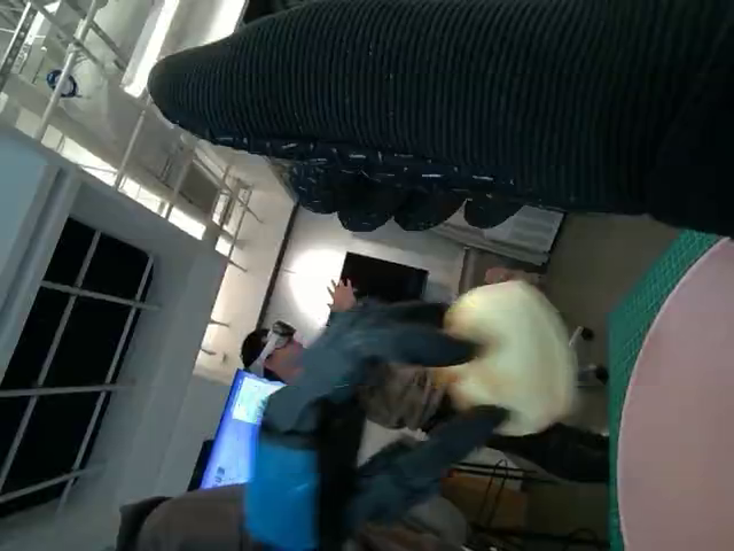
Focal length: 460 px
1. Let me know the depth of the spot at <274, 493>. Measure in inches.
approximately 7.7 inches
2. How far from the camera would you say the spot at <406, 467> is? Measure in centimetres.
approximately 21.2 centimetres
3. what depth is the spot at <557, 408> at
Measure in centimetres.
approximately 19.7 centimetres
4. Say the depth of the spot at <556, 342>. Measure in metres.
approximately 0.198 metres
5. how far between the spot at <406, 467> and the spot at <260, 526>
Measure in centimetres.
approximately 6.9 centimetres
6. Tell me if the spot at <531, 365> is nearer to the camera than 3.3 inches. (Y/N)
N
